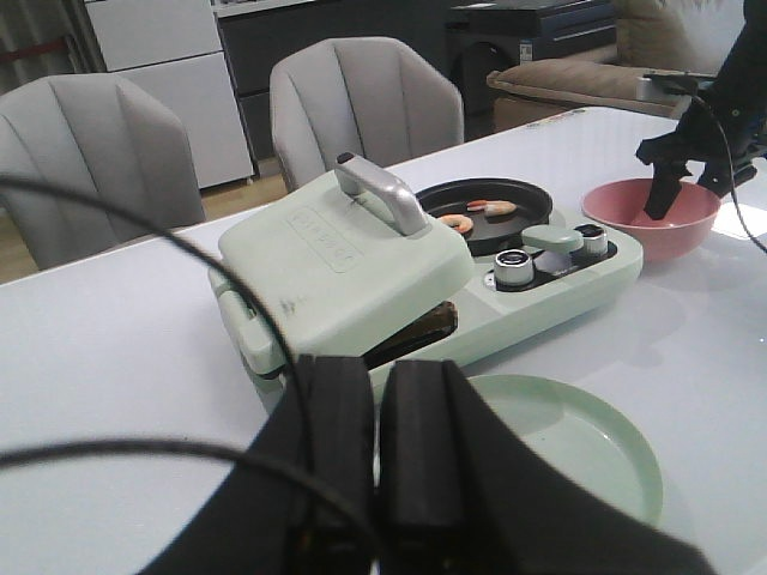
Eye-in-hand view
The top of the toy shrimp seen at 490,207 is sixty-six millimetres above the table.
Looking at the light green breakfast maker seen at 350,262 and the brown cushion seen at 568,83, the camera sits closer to the light green breakfast maker.
